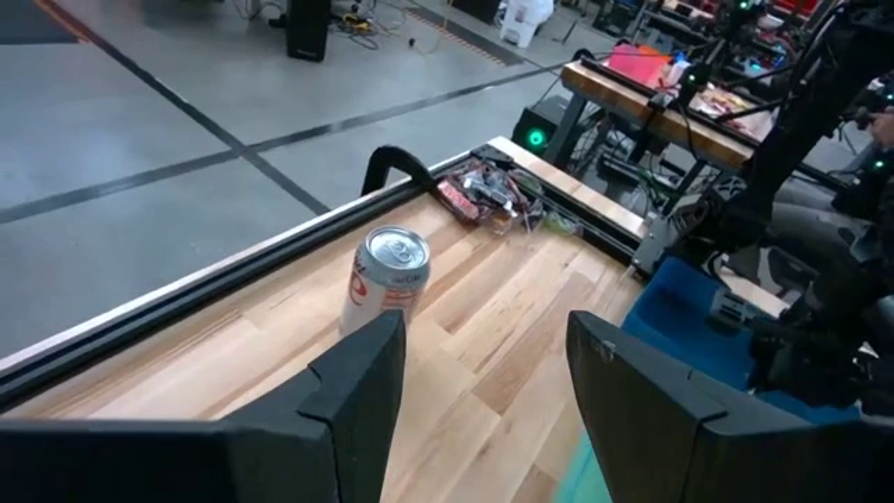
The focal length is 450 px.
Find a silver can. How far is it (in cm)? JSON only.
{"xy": [393, 260], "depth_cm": 36.7}
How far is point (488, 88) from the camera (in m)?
3.93
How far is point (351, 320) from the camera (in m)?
0.41
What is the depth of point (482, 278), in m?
0.58
